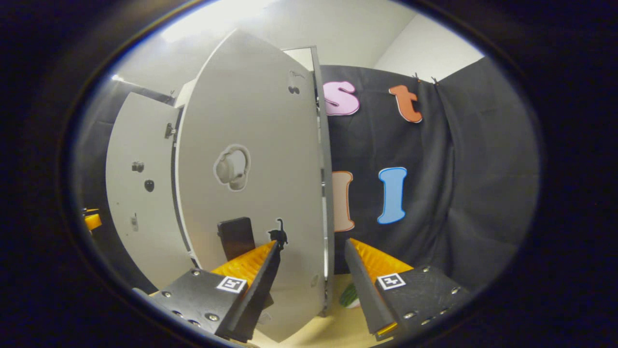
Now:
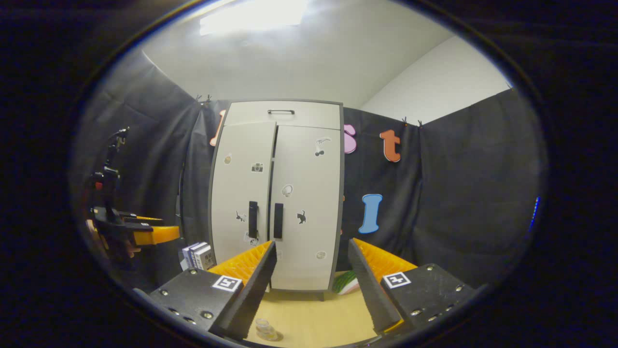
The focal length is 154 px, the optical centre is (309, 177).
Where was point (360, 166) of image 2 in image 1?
[370, 130]
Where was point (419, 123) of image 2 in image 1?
[433, 79]
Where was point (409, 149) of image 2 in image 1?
[430, 107]
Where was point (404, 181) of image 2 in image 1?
[431, 148]
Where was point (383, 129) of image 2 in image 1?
[392, 85]
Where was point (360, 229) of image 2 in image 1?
[379, 218]
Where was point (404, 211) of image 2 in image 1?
[436, 190]
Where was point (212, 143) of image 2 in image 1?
hidden
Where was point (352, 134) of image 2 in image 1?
[351, 91]
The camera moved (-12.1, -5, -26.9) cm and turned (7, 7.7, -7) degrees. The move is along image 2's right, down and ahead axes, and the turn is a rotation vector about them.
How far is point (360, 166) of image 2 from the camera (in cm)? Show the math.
Match in image 1: (370, 130)
Lens distortion: too large to triangulate
Depth by eye ~ 98.2 cm
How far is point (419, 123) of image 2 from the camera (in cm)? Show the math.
Match in image 1: (433, 79)
Lens distortion: too large to triangulate
Depth by eye ~ 108.2 cm
